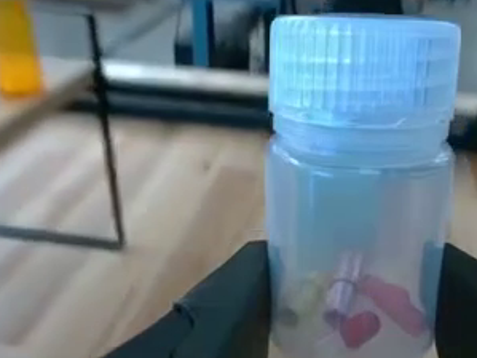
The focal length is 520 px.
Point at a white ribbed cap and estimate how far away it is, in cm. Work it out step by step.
Position in the image: (362, 69)
Endpoints: (270, 71), (457, 71)
Apparent span = 457 - 270 = 187 px
Real span ≈ 3.1 cm
Depth = focal length * real span / apparent span = 520 * 3.1 / 187 = 8.6 cm
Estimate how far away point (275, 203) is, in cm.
9.3
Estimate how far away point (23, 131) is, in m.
0.26
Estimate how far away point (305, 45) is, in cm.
8.2
